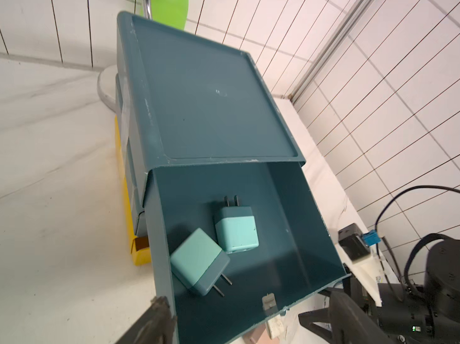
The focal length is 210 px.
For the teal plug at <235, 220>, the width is 44 millimeters.
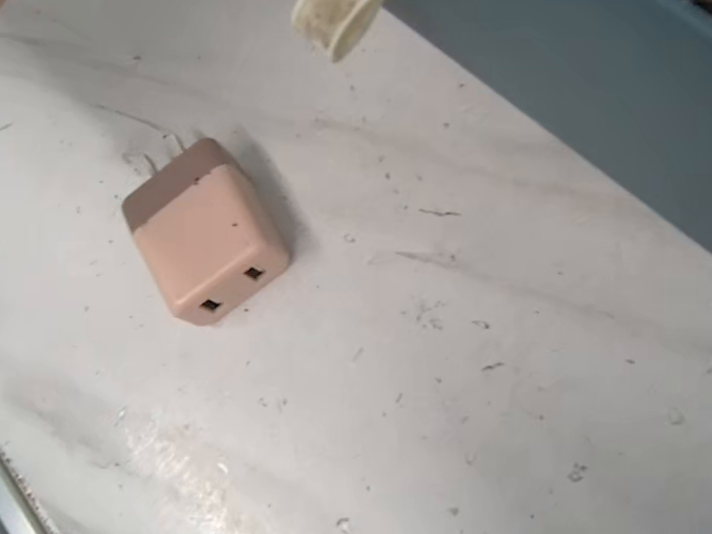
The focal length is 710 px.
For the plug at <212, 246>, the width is 43 millimeters.
